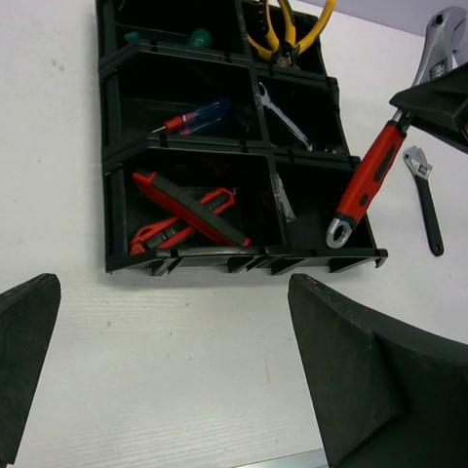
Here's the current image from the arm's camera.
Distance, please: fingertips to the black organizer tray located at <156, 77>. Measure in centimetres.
36.0
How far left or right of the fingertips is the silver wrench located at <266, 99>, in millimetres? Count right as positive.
103
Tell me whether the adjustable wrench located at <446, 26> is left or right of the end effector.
right
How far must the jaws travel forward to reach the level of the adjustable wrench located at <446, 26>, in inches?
11.7
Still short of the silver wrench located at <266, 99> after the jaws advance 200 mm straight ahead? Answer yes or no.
Yes.
